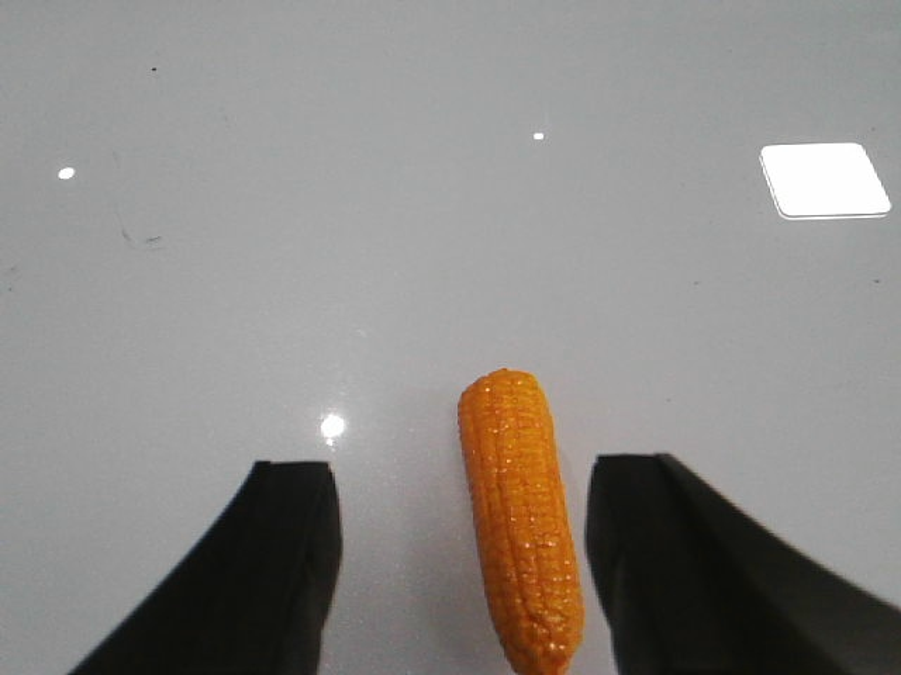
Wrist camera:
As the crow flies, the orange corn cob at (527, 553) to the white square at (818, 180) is 32.9cm.
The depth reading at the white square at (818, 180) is 45.3cm.
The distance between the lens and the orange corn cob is 27.8cm.
